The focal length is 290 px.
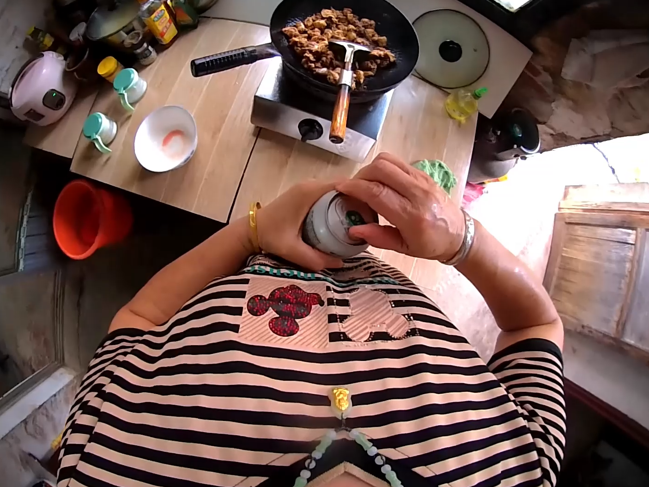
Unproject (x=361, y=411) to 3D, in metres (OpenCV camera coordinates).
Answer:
(0.023, 0.100, 0.148)

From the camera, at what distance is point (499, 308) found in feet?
0.974

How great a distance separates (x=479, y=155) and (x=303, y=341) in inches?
41.28

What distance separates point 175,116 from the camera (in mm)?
593

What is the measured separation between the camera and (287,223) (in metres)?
0.277

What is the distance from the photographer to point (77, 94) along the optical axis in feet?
1.824

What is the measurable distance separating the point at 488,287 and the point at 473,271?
3.5 cm

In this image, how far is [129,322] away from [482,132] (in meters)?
1.144

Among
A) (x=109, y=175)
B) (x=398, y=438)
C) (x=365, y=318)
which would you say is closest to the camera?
(x=398, y=438)

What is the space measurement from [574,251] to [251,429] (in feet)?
7.146

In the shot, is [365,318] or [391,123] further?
[391,123]

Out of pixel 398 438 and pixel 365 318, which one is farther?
pixel 365 318

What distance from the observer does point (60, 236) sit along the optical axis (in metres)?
0.809

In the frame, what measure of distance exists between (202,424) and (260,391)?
40 mm

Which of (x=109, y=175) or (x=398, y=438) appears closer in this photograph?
(x=398, y=438)

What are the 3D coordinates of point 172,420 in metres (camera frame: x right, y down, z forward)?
(-0.088, 0.103, 0.124)

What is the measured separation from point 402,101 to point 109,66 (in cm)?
85.7

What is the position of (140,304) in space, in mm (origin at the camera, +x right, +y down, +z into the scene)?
(-226, 74, 290)

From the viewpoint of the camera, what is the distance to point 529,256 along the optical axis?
163.6 centimetres

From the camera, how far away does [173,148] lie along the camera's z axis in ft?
2.126

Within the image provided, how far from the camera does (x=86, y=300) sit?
1.154 m

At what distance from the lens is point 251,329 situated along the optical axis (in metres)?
0.186

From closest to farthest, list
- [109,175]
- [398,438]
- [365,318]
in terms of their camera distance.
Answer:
[398,438] < [365,318] < [109,175]
